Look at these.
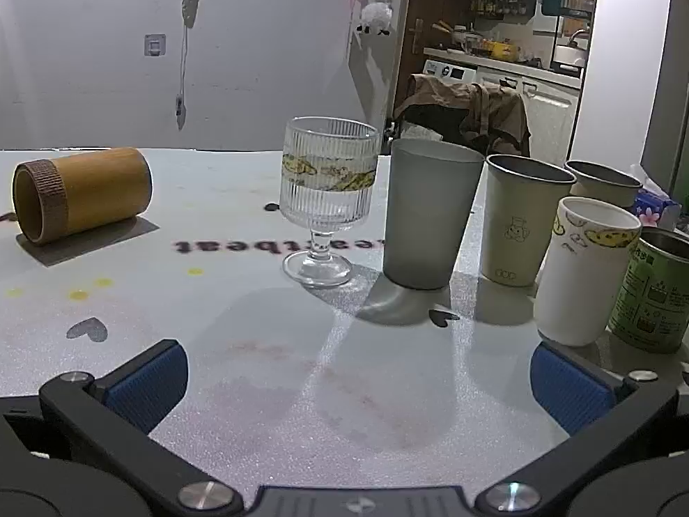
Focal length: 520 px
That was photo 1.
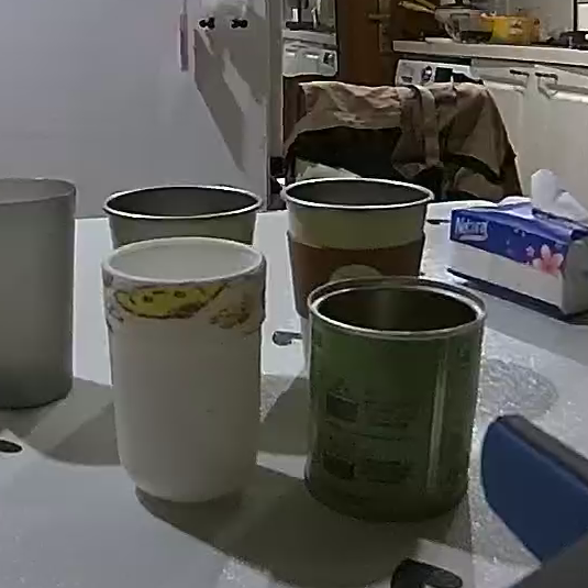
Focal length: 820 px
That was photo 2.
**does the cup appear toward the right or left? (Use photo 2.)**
left

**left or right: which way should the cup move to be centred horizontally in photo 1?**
left

